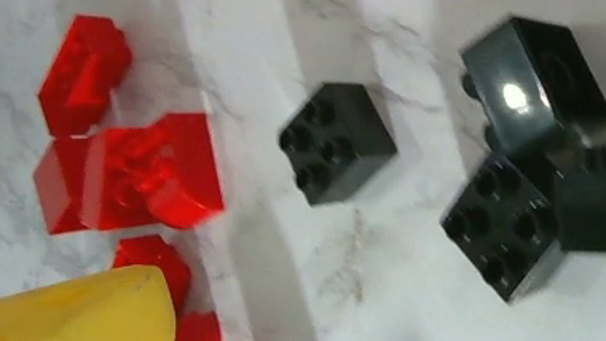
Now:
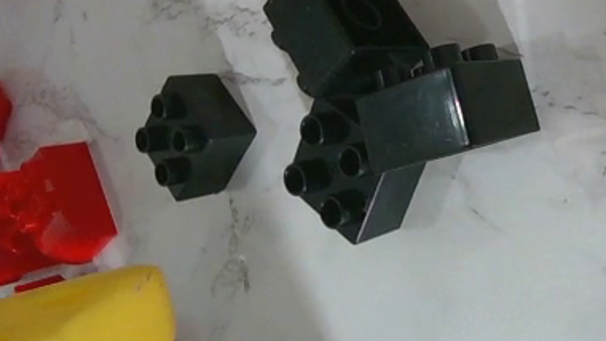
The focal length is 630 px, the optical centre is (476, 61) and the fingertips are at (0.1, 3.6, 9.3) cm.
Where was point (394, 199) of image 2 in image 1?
[552, 265]
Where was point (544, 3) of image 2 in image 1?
out of view
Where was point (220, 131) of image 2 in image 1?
[367, 149]
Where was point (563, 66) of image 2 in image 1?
out of view
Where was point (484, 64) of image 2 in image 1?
out of view
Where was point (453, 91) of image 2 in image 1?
out of view
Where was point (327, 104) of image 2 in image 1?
[506, 160]
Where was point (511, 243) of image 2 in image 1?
out of view
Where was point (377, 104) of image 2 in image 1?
[579, 186]
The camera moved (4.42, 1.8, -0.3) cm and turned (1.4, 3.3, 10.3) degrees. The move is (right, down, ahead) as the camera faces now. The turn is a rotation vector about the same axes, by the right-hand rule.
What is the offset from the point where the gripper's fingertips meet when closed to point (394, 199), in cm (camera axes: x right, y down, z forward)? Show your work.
In image 1: (552, 265)
Lens distortion: small
Without the rotation = (552, 265) rotated by (-1.4, -3.3, -10.3) degrees = (553, 267)
Disparity in x = 553 - 394 = 159 px
Pixels from centre = 553 - 476 = 77 px
Depth = (focal length * move right - pixels from centre * move ahead) / disparity = (630 * 4.42 - 77 * (-0.3)) / 159 = (2784.6 - (-23.1)) / 159 = 2807.7 / 159 = 17.7 cm
Right of the camera = (x - centre x) * depth / focal length = (394 - 476) * 17.7 / 630 = -2.3 cm
Down from the camera = (y - centre y) * depth / focal length = (199 - 61) * 17.7 / 630 = 3.9 cm
From the fingertips = (right, down, depth) - fingertips = (-2.3, 3.9, 17.7) - (0.1, 3.6, 9.3) = (-2.4, 0.3, 8.4) cm
Between the fingers? no
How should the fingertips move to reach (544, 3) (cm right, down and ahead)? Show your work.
In image 1: out of view, so can't triangulate
Estimated depth ~ 16.0 cm
Right of the camera = (x - centre x) * depth / focal length = (544 - 476) * 16.0 / 630 = 1.7 cm
Down from the camera = (y - centre y) * depth / focal length = (3 - 61) * 16.0 / 630 = -1.5 cm
From the fingertips = (right, down, depth) - fingertips = (1.7, -1.5, 16.0) - (0.1, 3.6, 9.3) = (1.6, -5.1, 6.7) cm
Between the fingers? no
